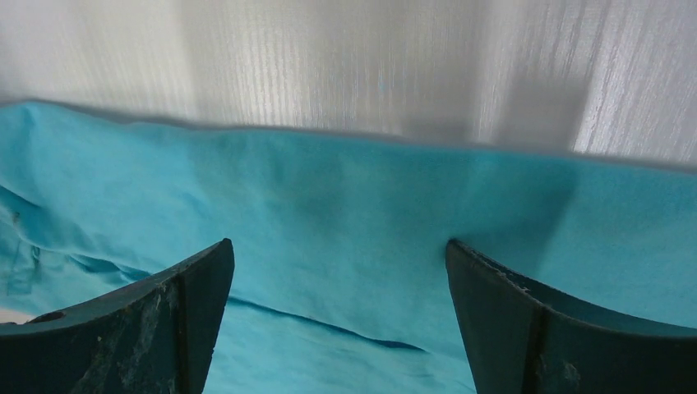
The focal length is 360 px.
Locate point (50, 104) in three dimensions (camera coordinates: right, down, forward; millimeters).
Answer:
(-163, -52, 192)

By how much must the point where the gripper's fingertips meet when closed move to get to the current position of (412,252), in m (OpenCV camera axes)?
(0.032, 0.003, 0.009)

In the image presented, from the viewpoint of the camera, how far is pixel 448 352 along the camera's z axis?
0.177 m

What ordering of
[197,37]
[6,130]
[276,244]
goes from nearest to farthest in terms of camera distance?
1. [197,37]
2. [276,244]
3. [6,130]

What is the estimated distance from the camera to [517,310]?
0.292ft

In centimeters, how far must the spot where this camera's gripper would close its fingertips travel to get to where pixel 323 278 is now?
4.0

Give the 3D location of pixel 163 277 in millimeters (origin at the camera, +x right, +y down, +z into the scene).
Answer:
(-54, 23, 102)

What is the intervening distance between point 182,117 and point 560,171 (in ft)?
0.527

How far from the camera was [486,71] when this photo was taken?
11.7 cm

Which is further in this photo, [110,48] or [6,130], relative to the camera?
[6,130]

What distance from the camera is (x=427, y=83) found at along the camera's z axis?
0.124m

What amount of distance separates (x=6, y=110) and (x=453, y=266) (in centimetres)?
25.7

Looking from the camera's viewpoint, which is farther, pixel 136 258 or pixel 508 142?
pixel 136 258

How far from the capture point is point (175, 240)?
8.21 inches

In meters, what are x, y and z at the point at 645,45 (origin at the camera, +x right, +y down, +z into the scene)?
(0.085, -0.044, 0.100)

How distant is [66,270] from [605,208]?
1.125 feet

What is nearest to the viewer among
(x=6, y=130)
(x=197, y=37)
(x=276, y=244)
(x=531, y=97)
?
(x=531, y=97)

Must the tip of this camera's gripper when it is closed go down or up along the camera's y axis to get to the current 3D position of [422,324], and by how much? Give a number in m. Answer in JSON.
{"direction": "down", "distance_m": 0.041}

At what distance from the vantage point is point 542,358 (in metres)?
0.078

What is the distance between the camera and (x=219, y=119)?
0.526ft

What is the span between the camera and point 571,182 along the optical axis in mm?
123

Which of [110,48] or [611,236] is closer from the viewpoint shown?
[611,236]

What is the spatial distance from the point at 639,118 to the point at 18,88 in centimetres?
29.0

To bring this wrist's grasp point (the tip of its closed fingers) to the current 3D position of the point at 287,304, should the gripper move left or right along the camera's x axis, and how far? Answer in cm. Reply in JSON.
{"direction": "left", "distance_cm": 3.1}

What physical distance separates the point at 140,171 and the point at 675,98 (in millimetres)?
225

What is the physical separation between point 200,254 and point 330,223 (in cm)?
6.1

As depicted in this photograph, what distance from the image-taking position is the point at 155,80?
163 millimetres
